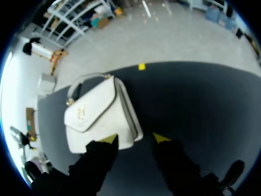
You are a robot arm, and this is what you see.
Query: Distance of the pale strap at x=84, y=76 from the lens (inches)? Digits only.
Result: 9.9
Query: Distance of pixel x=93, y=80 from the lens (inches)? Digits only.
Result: 9.4
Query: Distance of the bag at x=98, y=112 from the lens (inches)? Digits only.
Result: 5.6
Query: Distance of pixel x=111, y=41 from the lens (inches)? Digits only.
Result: 50.1
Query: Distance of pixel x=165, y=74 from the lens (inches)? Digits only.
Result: 6.9
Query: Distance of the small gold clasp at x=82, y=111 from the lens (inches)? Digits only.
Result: 6.4
